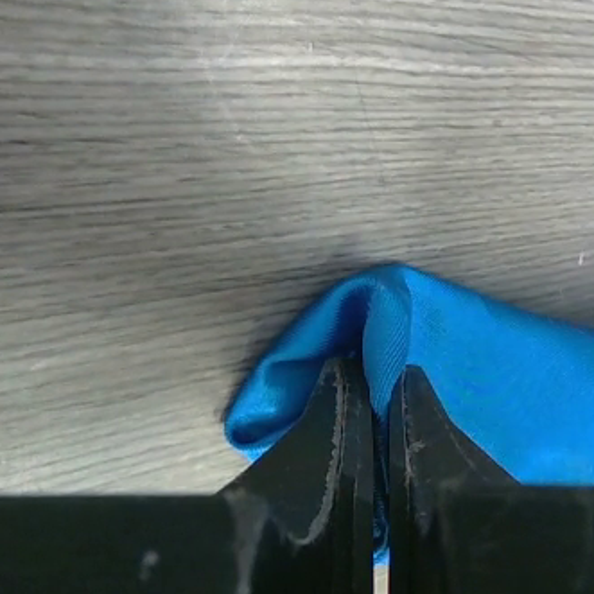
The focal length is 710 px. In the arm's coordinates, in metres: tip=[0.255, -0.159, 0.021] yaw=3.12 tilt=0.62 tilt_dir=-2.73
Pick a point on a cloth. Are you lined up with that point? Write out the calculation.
Cloth: at (576, 406)
Spot straight below the gripper: (346, 342)
Gap right in the image ≈ 0.052 m
Gap up in the image ≈ -0.027 m
Image right, in the arm's axes = (cos(yaw), sin(yaw)) = (cos(3.12), sin(3.12)) = (-1.000, 0.022)
Image up, in the arm's axes = (-sin(yaw), cos(yaw)) = (-0.022, -1.000)
Move = gap right · image right + gap up · image up = 0.052 · (-1.000, 0.022) + (-0.027) · (-0.022, -1.000) = (-0.051, 0.028) m
New position = tip + move = (0.255, -0.159) + (-0.051, 0.028) = (0.204, -0.131) m
Distance to move = √((-0.051)² + 0.028²) = 0.058 m
Lined up (within 0.02 m)? 0.058 ≥ 0.02, so no
